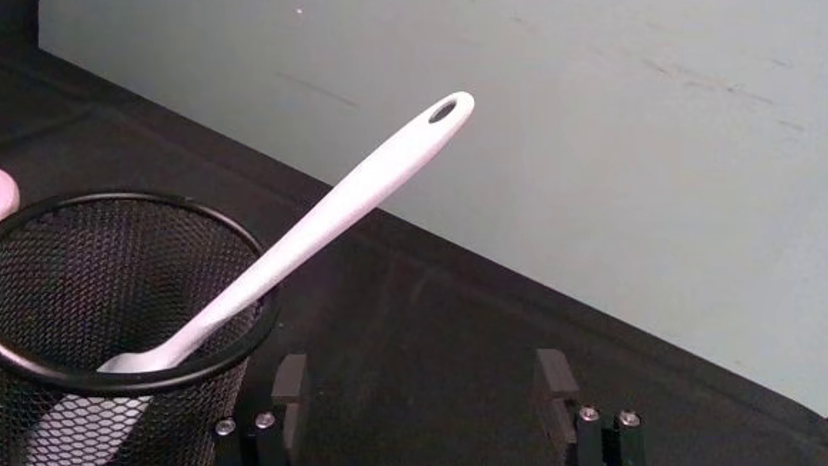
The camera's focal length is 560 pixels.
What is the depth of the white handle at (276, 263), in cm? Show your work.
Physical size: about 12.8 cm
Endpoints: (166, 358), (471, 96)
Apparent size = sqrt((471 - 166)^2 + (358 - 96)^2) = 402 px
Distance from the camera = focal length * physical size / apparent size = 560 * 12.8 / 402 = 17.8 cm
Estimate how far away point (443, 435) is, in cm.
28.0
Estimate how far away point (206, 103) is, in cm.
82.2
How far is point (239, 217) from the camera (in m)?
0.38
